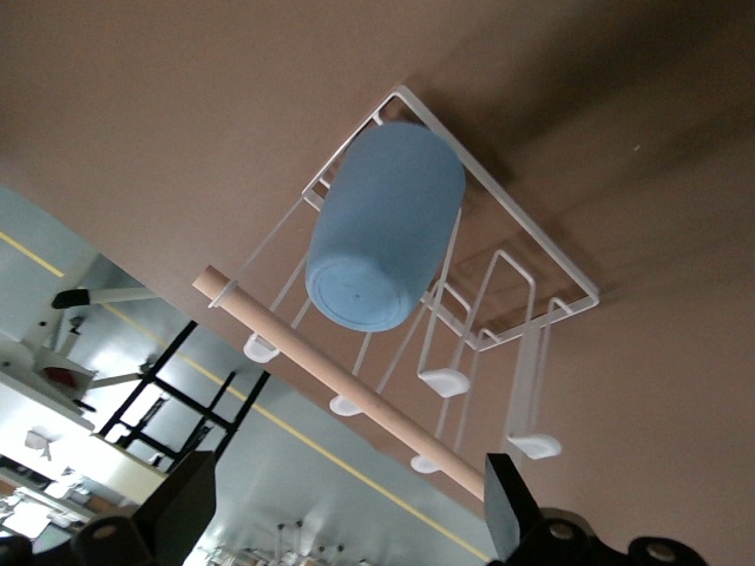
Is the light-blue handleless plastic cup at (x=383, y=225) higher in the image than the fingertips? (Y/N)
Y.

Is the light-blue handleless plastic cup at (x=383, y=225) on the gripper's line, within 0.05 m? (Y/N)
N

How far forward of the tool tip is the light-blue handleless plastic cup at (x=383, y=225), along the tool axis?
Something like 0.063 m.

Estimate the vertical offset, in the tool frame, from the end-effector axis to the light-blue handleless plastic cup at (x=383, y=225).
Move the gripper 0.087 m up.

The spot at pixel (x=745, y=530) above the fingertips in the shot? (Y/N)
N.

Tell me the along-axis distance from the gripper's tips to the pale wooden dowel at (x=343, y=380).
Around 0.083 m to go.

